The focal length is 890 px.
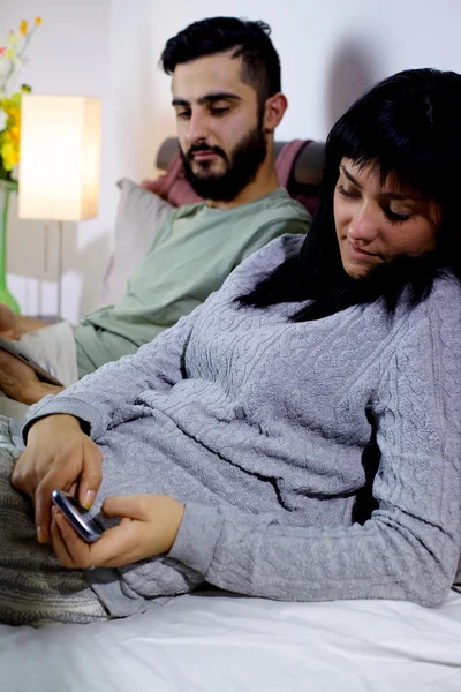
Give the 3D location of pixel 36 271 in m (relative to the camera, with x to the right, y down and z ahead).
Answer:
(-0.85, -0.33, 3.89)

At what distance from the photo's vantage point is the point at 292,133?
228 centimetres

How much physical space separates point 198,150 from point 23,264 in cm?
205

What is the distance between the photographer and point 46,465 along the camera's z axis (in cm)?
100

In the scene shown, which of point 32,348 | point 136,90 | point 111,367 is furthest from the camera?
point 136,90

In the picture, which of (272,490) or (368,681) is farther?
(272,490)

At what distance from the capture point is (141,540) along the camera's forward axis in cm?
88

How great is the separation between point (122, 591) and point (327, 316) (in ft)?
1.32

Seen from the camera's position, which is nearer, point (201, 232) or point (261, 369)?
point (261, 369)

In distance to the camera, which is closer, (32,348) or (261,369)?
(261,369)

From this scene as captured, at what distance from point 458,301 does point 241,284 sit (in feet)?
1.21

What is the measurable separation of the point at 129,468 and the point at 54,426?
0.35 ft

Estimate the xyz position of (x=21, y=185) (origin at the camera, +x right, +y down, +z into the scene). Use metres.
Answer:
(-0.67, -0.51, 2.83)

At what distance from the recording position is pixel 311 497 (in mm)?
1058

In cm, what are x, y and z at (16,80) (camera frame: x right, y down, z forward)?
(-91, -113, 377)

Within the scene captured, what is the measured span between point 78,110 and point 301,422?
78.0 inches

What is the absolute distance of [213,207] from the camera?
2.05 metres

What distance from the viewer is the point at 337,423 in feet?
3.37

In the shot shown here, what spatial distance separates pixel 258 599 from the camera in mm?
970

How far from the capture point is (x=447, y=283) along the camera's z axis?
3.29ft

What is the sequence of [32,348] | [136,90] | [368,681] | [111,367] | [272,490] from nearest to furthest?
[368,681] → [272,490] → [111,367] → [32,348] → [136,90]

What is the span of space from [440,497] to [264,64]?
138cm

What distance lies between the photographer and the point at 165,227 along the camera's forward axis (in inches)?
87.4
